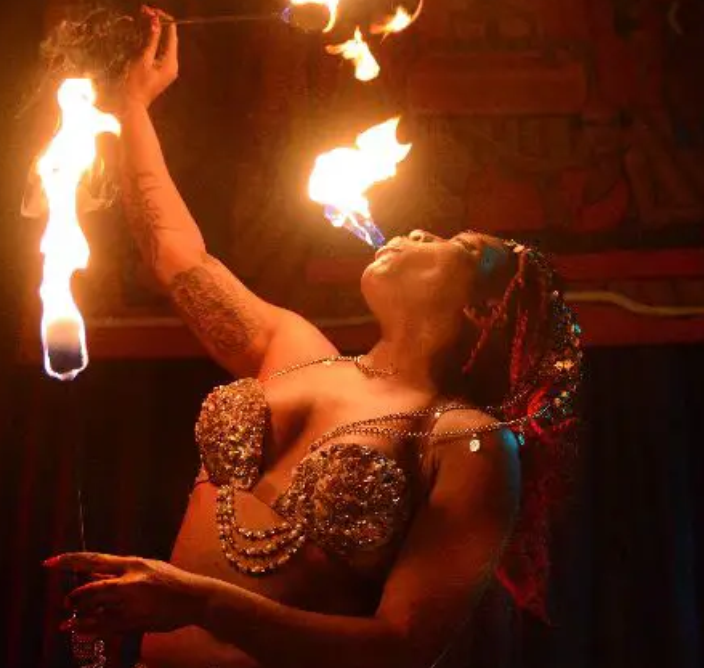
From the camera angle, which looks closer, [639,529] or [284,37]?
[639,529]

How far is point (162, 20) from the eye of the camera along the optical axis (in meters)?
2.24

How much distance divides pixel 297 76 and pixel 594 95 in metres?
0.91

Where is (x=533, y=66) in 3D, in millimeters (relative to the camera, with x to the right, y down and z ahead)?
(545, -804, 3137)

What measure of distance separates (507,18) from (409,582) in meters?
2.16

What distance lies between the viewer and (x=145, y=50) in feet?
7.28

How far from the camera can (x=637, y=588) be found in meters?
2.70

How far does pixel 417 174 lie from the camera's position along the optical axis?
9.96 ft

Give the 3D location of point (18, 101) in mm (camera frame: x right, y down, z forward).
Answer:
(-1048, -728, 3207)

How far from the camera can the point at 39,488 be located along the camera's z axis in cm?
301

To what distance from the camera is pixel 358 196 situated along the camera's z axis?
7.27 feet

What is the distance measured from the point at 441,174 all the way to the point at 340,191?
89 centimetres

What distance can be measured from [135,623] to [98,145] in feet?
3.70

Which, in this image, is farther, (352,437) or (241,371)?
(241,371)

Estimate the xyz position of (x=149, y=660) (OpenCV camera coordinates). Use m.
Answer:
(-0.33, 0.54, 1.66)

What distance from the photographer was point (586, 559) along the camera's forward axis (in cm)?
274

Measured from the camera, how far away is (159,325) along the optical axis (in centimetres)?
300

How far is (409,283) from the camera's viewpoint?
1962mm

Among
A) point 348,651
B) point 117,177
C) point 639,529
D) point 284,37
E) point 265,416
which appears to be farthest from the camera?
point 284,37

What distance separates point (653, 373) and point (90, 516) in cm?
168

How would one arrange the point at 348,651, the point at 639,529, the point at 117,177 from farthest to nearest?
the point at 639,529 > the point at 117,177 > the point at 348,651

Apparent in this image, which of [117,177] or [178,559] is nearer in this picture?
[178,559]

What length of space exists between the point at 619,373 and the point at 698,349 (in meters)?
0.22
